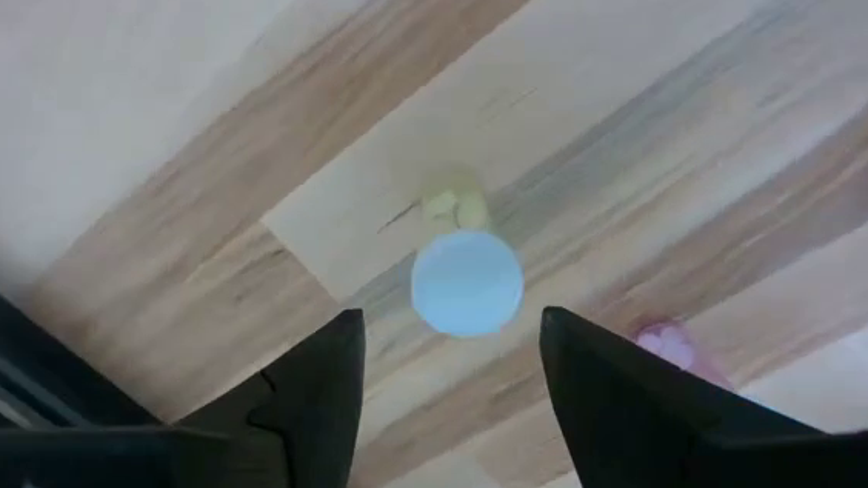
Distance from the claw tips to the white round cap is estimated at 18mm.
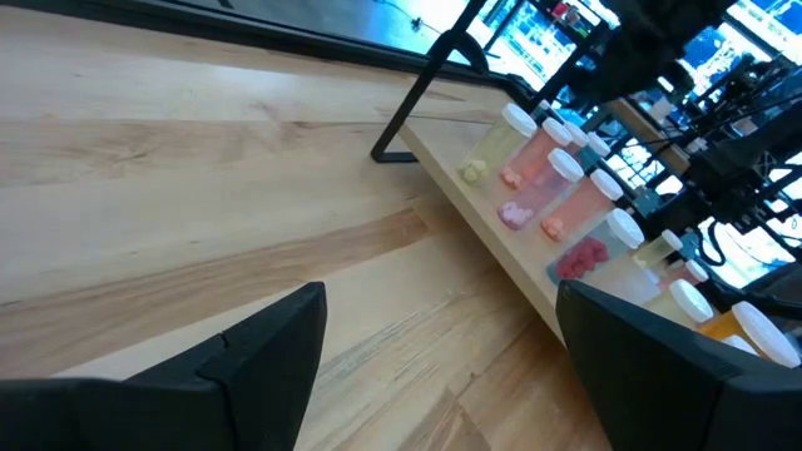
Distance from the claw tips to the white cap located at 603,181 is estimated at 240mm.
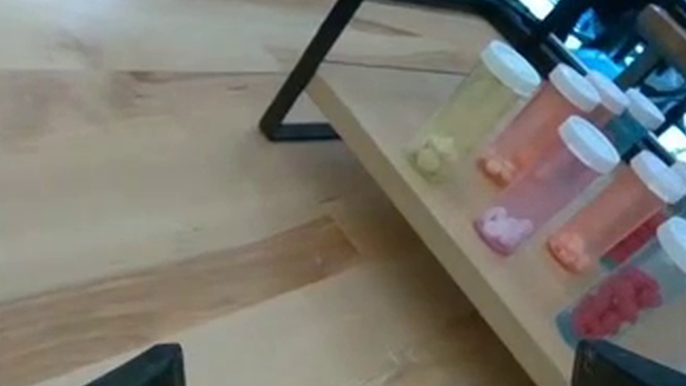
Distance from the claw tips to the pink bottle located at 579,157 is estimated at 192mm.
